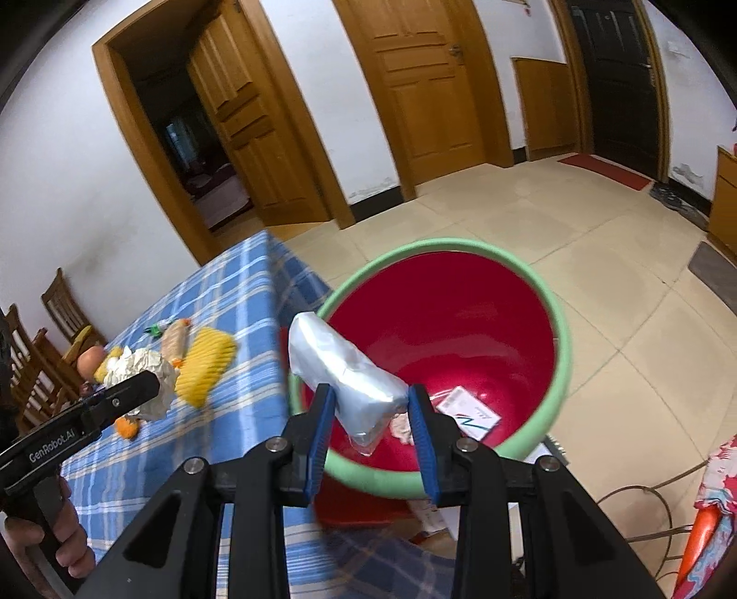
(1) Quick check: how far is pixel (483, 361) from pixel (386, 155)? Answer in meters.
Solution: Roughly 1.52 m.
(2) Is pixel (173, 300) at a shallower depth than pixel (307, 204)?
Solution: Yes.
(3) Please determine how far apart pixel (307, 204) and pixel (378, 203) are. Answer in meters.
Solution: Roughly 0.54 m.
